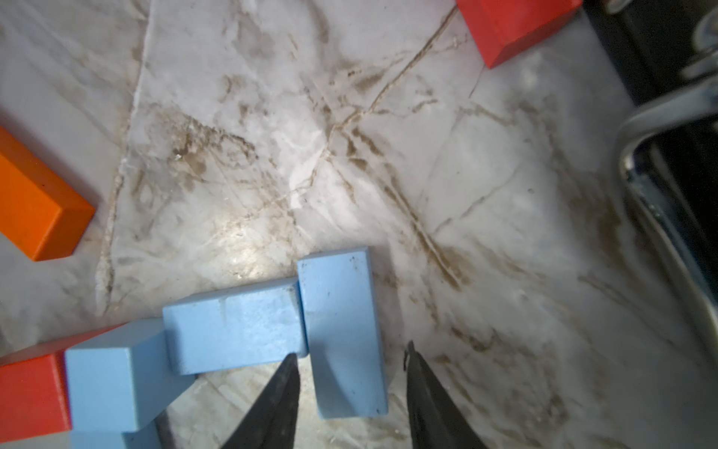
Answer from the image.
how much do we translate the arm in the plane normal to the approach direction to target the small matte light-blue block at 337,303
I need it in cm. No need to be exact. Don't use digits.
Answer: Left: one centimetre, up: two centimetres.
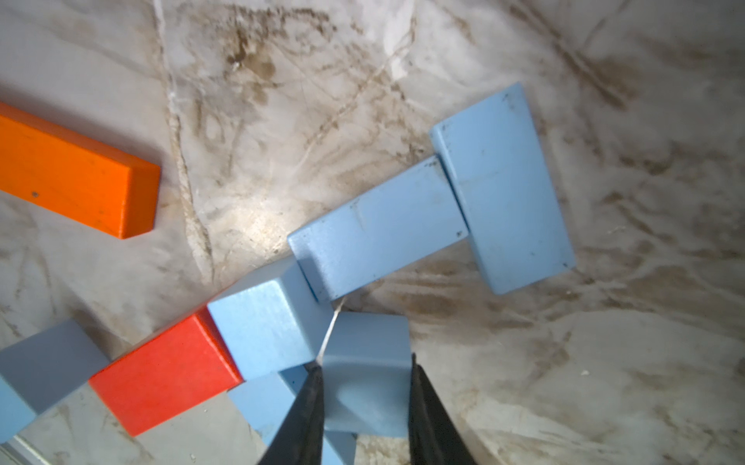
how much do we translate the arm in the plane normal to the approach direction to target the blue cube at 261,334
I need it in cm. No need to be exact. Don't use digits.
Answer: Left: four centimetres, up: two centimetres.
